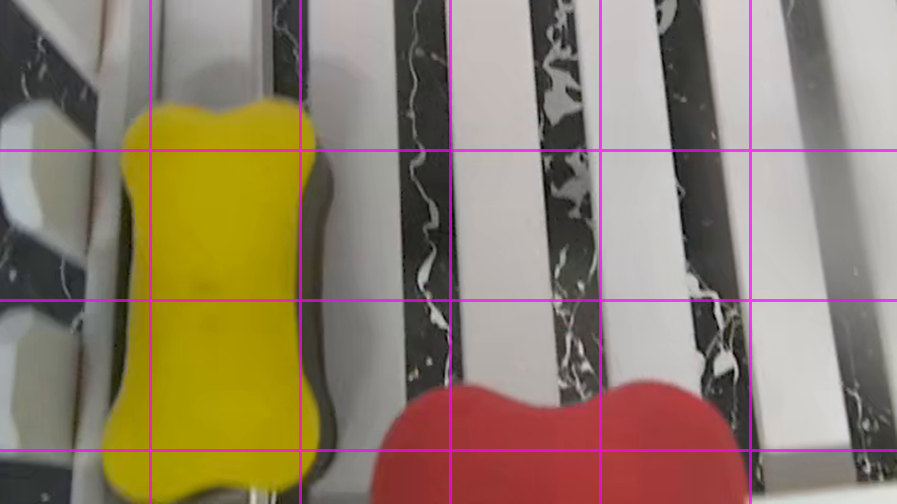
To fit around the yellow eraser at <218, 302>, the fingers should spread 4 cm.
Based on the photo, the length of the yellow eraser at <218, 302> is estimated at 7 cm.
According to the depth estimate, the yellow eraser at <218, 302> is 16 cm from the camera.
